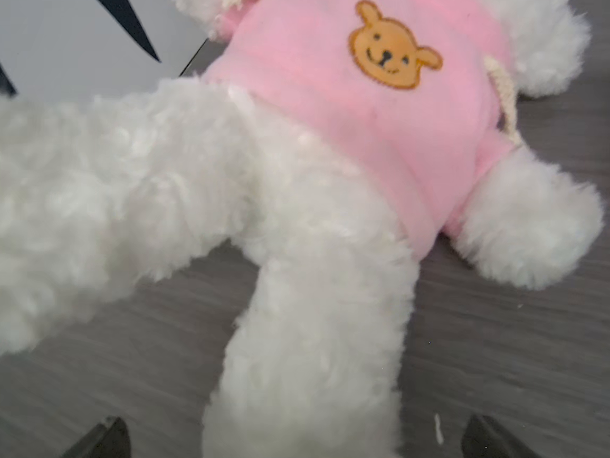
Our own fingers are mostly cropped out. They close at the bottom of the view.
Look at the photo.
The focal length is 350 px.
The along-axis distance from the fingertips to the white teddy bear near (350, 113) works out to 64 mm.
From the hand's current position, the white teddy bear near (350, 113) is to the right.
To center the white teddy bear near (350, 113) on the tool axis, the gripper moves 20 mm to the right and 68 mm up.
